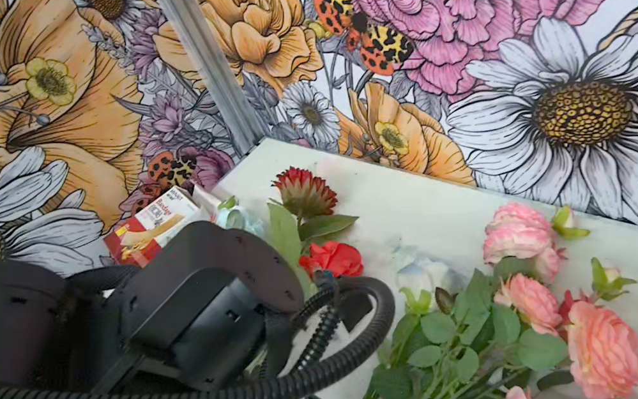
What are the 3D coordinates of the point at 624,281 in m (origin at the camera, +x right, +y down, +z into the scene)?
(0.289, 0.073, 0.363)

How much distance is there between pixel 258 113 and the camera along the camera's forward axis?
866mm

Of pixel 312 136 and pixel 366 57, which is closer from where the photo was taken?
pixel 366 57

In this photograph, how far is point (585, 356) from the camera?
321mm

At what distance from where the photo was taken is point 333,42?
59.9cm

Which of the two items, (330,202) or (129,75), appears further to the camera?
(129,75)

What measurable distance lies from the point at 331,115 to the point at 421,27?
0.834 ft

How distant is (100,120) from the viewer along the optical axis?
71.2cm

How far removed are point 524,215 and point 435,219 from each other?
0.467ft

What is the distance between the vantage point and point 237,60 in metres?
0.788

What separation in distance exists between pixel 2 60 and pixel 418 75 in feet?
1.729

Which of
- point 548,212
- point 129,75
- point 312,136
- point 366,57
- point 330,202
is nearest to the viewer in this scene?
point 548,212

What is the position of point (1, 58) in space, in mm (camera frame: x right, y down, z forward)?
(-391, -167, 617)

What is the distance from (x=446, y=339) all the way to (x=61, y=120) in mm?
597

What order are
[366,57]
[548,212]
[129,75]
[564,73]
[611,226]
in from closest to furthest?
[564,73], [611,226], [548,212], [366,57], [129,75]

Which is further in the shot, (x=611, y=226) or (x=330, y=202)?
(x=330, y=202)

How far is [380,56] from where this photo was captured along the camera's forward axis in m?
0.561

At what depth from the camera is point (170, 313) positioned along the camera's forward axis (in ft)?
0.599

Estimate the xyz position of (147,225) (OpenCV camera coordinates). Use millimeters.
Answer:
(-251, 36, 704)

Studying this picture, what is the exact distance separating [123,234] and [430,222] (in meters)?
0.462

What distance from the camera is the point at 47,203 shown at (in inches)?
27.08

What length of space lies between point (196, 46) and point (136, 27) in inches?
3.66

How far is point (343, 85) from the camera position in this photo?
0.644 meters
